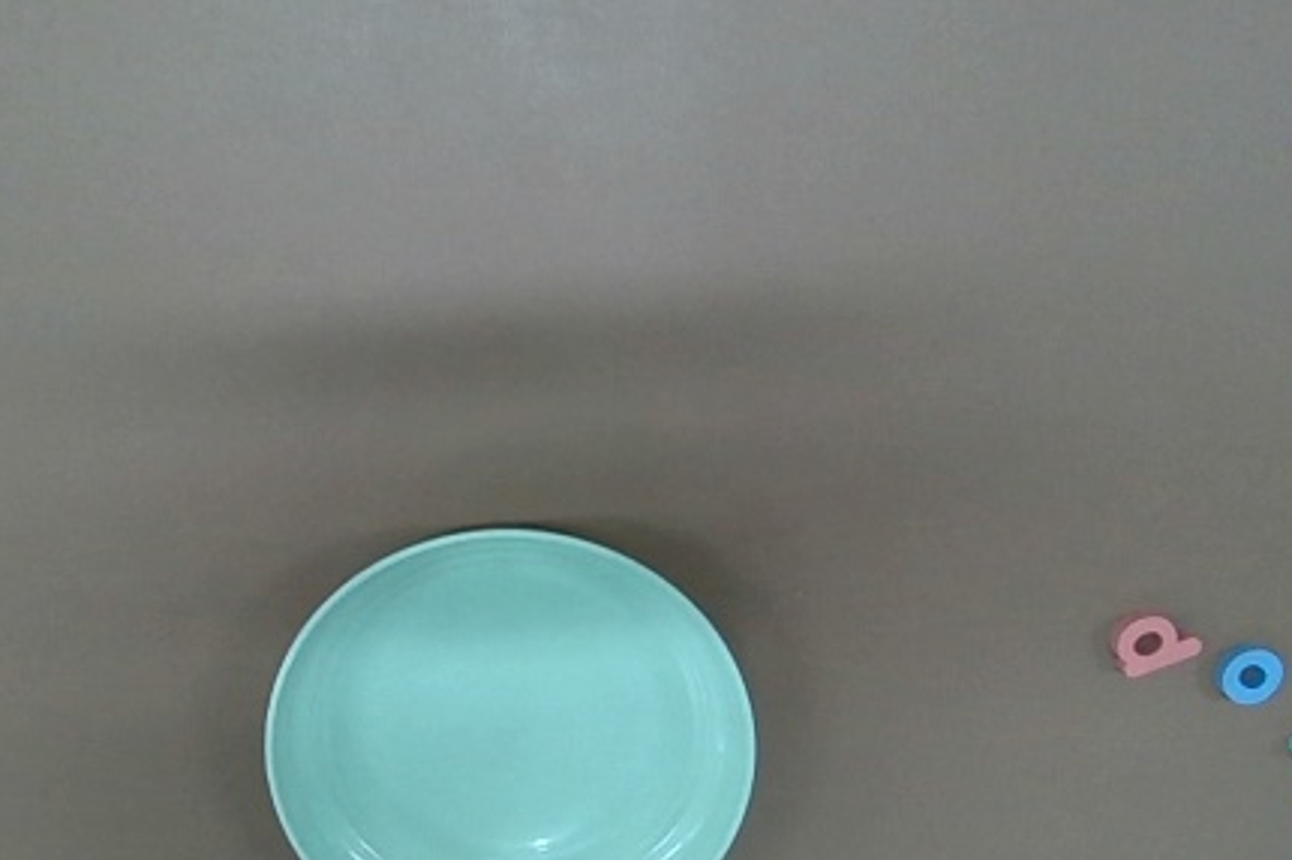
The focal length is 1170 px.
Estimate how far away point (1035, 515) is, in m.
0.467
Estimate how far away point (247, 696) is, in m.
0.493
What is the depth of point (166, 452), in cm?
46.3
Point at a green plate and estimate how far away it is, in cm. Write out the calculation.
Location: (509, 723)
Edges: (268, 747), (752, 747)
Size in the image = 752 - 268 = 484 px
True size: about 19.7 cm
Depth = focal length * true size / size in the image = 1170 * 19.7 / 484 = 47.6 cm
